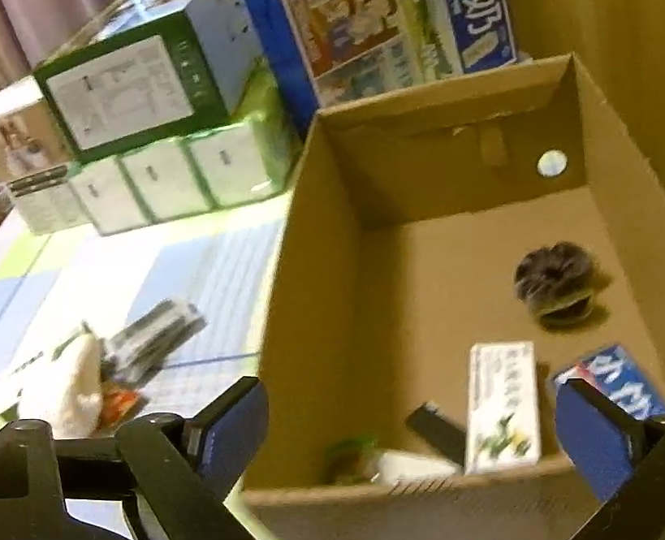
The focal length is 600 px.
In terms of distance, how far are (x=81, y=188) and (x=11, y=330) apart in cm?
18.4

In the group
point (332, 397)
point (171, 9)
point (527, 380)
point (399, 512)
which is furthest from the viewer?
point (171, 9)

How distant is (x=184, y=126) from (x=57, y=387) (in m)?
0.296

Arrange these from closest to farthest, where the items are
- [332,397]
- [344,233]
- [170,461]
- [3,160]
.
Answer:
[170,461]
[332,397]
[344,233]
[3,160]

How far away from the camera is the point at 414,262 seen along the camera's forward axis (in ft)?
1.638

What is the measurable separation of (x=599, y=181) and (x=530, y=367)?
17.8 centimetres

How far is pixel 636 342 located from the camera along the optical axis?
0.369m

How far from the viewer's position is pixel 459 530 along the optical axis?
0.766 ft

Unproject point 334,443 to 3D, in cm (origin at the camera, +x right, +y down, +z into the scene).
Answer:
(-0.1, 10.3, 35.3)

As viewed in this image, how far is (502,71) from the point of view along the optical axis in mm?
433

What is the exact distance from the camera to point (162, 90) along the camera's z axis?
581 millimetres

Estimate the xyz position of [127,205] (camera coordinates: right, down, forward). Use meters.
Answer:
(-0.240, -0.072, 0.678)

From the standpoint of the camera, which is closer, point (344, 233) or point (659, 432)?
point (659, 432)

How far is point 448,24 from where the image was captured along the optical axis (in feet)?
2.073

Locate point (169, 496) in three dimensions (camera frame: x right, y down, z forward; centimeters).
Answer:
(-2.2, 3.0, 7.4)

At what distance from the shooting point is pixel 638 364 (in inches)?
14.03

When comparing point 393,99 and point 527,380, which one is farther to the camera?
point 393,99

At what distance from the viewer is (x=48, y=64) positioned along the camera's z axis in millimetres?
570

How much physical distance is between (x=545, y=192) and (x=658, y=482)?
46.7 cm

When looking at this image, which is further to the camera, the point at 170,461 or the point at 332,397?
the point at 332,397

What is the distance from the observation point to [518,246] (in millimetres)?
474

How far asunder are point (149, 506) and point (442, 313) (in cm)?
39.4

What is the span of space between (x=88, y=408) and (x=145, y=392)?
57 mm
